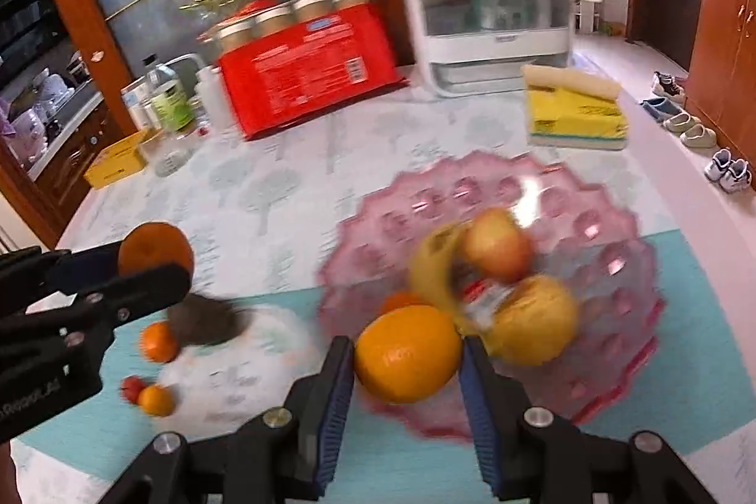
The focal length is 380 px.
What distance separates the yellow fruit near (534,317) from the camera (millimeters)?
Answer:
I'd estimate 254 mm.
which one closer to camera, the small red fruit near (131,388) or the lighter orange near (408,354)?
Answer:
The lighter orange is nearer the lens.
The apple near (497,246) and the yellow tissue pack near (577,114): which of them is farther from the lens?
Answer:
My answer is the yellow tissue pack.
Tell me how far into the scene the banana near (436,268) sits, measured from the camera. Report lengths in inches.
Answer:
Close to 12.7 in.
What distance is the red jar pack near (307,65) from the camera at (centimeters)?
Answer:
Roughly 54.4 cm.
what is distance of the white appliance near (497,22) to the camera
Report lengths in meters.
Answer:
0.467 m, roughly.
